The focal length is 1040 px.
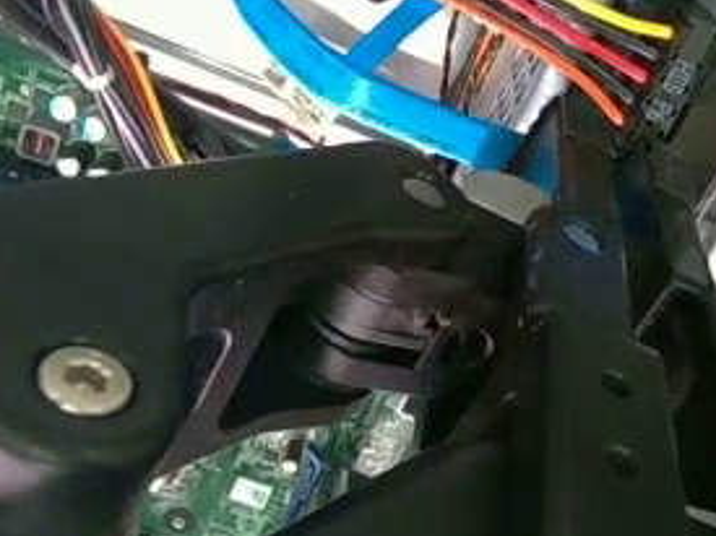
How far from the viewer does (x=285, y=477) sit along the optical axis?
1.268 feet

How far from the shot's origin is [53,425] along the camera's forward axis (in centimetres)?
7.2

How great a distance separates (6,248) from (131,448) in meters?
0.021

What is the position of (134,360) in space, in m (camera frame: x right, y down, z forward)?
(-0.016, 0.007, 0.078)

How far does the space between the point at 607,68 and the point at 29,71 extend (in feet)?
0.700

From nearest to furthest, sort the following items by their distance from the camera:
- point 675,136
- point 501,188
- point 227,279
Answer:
point 227,279, point 501,188, point 675,136

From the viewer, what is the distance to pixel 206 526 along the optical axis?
0.402 meters

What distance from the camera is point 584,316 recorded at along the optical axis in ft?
0.337

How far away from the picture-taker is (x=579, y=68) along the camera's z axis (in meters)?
0.154

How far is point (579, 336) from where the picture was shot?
0.097 m

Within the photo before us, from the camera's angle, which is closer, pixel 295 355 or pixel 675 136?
pixel 295 355

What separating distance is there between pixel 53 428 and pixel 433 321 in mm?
53

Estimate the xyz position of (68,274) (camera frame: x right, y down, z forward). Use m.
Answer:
(-0.022, 0.000, 0.084)

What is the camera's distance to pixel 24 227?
86 mm

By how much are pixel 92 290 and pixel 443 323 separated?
0.045 metres

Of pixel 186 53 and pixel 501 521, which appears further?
pixel 186 53

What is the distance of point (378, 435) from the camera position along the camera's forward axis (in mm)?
368

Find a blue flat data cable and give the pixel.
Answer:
(300, 35)
